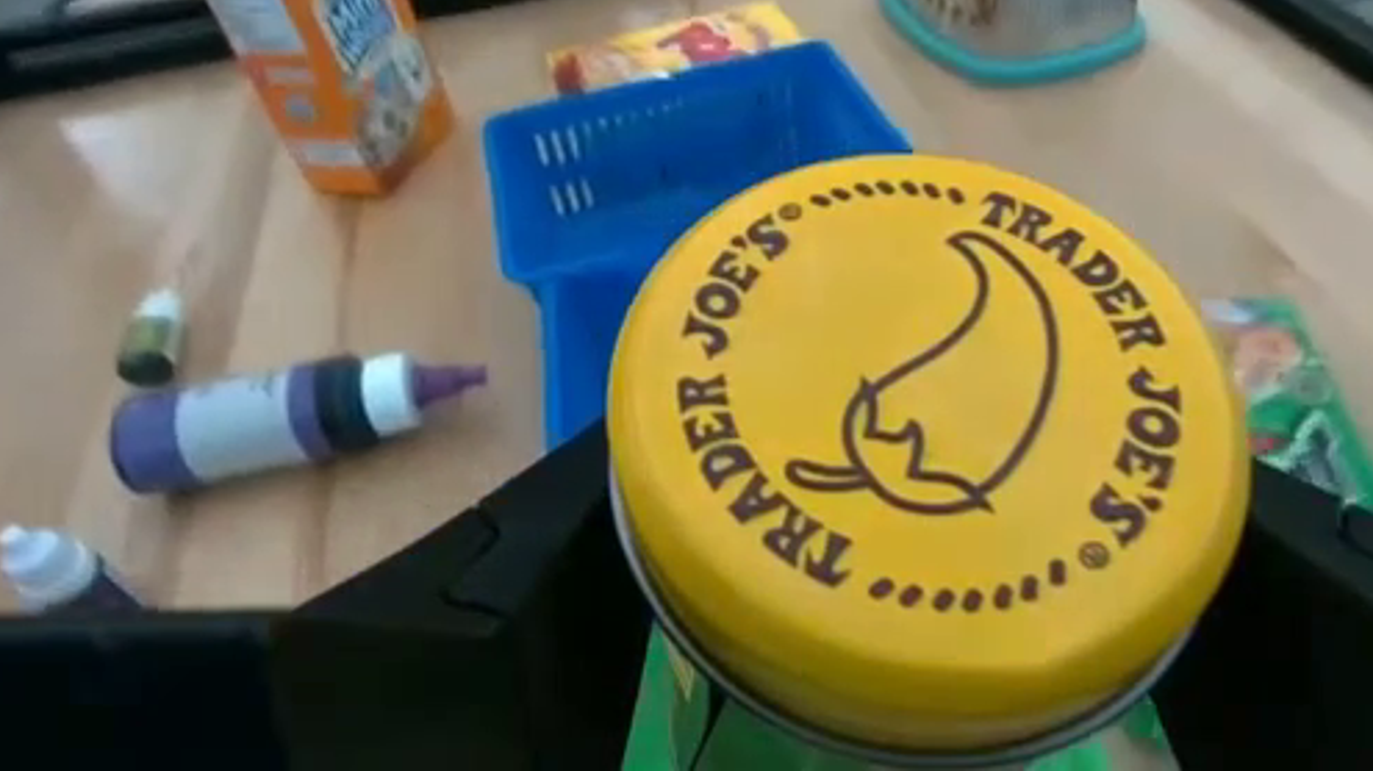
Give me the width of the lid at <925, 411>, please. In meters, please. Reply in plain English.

The physical width of the lid at <925, 411> comes out to 0.045 m.

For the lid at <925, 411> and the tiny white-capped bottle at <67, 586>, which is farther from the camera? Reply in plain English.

Between the lid at <925, 411> and the tiny white-capped bottle at <67, 586>, the greater distance from the camera belongs to the tiny white-capped bottle.

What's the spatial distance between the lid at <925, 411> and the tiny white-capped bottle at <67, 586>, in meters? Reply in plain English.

From the lid at <925, 411> to the tiny white-capped bottle at <67, 586> it is 0.305 m.

